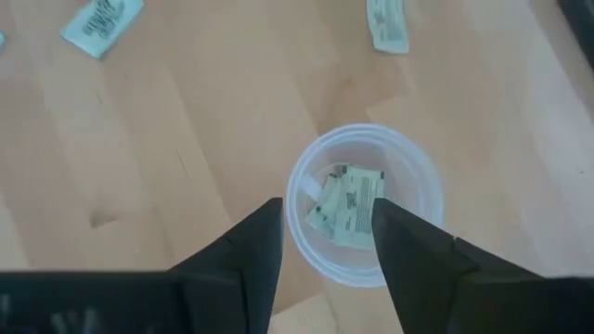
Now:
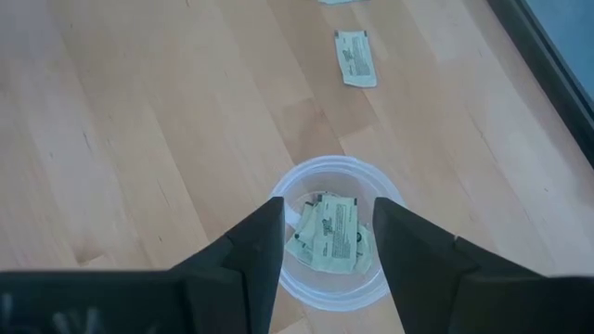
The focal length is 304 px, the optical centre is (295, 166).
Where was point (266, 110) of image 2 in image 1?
[290, 75]
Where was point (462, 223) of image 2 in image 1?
[492, 202]
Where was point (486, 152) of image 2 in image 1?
[523, 129]
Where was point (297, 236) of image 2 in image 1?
[319, 209]
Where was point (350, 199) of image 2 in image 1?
[376, 173]
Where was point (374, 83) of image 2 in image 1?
[406, 50]
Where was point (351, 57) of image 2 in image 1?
[382, 21]
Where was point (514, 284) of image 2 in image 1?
on the gripper
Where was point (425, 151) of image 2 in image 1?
[457, 125]
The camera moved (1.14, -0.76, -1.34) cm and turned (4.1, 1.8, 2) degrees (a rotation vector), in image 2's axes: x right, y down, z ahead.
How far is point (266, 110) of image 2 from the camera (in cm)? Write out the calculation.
Same point in image 1: (290, 75)
Lens distortion: small
Corrected for the turn = (290, 75) rotated by (-4.1, -1.8, -2) degrees = (278, 99)
Disparity in x = 278 − 266 = 12 px
Pixels from centre = 278 − 295 = -17 px
Depth = (focal length × move right − pixels from centre × move ahead) / disparity = (304 × 1.14 − (-17) × (-1.34)) / 12 = (346.56 − 22.78) / 12 = 323.78 / 12 = 27.0 cm
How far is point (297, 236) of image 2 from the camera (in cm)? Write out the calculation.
Same point in image 1: (319, 209)
Lens distortion: small
Corrected for the turn = (319, 209) rotated by (-4.1, -1.8, -2) degrees = (312, 231)
Disparity in x = 312 − 297 = 15 px
Pixels from centre = 312 − 295 = 17 px
Depth = (focal length × move right − pixels from centre × move ahead) / disparity = (304 × 1.14 − 17 × (-1.34)) / 15 = (346.56 − (-22.78)) / 15 = 369.34 / 15 = 24.6 cm
